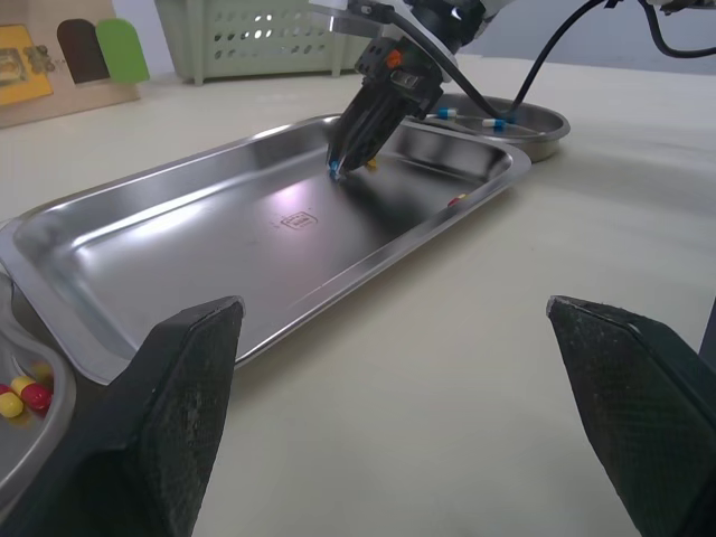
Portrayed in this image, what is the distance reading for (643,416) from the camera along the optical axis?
0.069 meters

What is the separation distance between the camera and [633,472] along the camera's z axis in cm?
7.2

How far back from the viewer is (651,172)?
0.325 metres

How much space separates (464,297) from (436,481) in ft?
0.322

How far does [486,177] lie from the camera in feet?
1.040

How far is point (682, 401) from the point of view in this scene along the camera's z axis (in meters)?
0.062

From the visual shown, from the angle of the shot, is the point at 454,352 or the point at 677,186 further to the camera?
the point at 677,186

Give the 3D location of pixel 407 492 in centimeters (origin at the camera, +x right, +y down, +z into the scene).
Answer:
(1.3, 7.0, 13.5)

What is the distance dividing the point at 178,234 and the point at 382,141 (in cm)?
16.0

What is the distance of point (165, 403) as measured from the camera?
0.061m

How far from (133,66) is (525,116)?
1.556 ft

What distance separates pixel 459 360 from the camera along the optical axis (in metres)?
0.182

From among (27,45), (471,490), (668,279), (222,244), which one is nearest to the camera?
(471,490)

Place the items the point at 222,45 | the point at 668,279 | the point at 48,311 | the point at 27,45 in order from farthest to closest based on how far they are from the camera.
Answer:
the point at 222,45 → the point at 27,45 → the point at 668,279 → the point at 48,311

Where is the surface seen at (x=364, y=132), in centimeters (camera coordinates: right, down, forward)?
(0.0, -9.8, 32.2)

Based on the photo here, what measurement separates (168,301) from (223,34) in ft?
1.707

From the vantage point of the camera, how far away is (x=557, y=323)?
100 mm

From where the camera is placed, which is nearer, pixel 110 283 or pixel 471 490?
pixel 471 490

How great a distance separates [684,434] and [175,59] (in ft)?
2.347

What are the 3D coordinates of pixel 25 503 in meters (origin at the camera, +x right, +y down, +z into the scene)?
(-0.039, 0.027, 0.050)

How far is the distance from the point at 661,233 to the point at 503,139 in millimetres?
127

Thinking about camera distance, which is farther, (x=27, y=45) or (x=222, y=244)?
(x=27, y=45)

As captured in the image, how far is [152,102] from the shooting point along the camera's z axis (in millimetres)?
563
